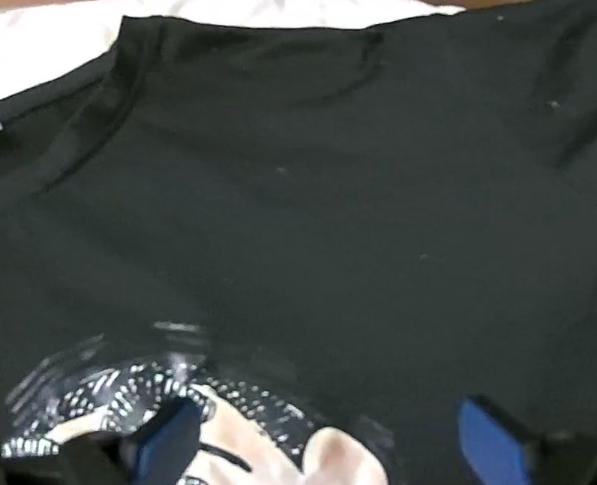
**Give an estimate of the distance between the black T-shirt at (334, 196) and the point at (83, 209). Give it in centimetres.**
11.0 centimetres

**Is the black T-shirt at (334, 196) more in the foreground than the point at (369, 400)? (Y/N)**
N

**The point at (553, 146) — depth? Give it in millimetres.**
The point at (553, 146) sits about 263 millimetres away.

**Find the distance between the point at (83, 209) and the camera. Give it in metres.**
The camera is 0.230 metres from the point at (83, 209).

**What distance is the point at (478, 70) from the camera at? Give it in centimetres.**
It's roughly 29.2 centimetres from the lens.

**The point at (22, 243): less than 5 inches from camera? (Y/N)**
N

